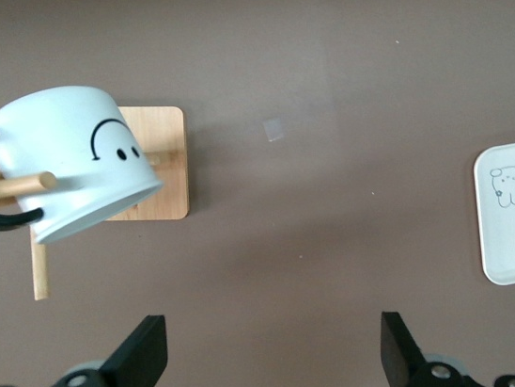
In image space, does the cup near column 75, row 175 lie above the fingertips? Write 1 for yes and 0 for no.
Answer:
1
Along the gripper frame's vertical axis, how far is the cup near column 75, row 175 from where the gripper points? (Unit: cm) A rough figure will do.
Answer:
6 cm up
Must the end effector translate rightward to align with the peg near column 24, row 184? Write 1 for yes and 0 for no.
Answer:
0
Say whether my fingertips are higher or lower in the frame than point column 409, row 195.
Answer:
lower
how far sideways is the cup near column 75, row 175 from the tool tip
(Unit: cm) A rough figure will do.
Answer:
13 cm to the left
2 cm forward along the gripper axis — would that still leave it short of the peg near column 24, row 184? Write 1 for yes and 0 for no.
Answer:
1
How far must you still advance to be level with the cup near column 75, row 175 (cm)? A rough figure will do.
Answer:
7 cm
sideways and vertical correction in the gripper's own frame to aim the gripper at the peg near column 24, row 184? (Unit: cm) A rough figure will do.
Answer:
14 cm to the left; 6 cm up
